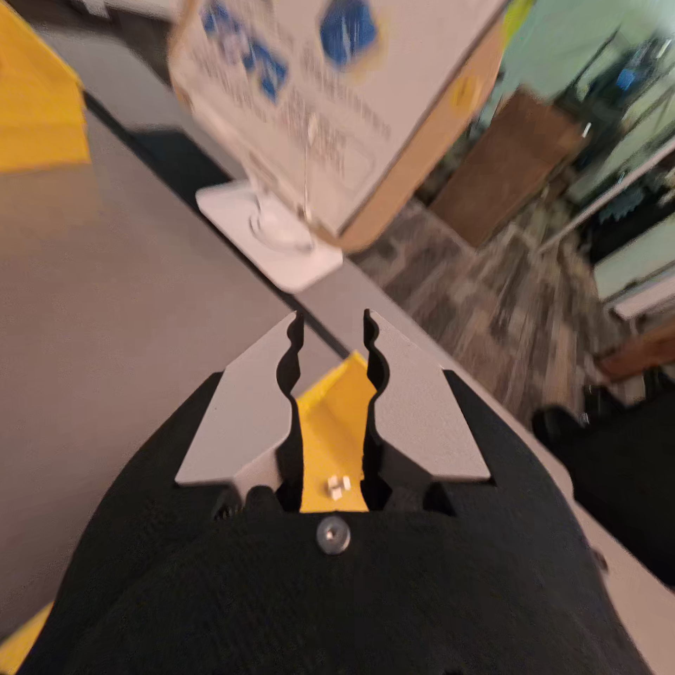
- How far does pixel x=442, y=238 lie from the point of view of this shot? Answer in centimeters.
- 242.1 cm from the camera.
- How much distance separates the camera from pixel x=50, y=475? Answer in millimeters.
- Its depth is about 234 mm.
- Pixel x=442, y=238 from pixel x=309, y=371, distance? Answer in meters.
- About 2.413 m apart.
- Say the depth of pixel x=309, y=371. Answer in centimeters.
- The camera is 38.6 cm from pixel x=309, y=371.
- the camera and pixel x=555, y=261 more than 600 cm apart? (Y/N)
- N
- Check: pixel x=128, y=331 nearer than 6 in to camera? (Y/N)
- N
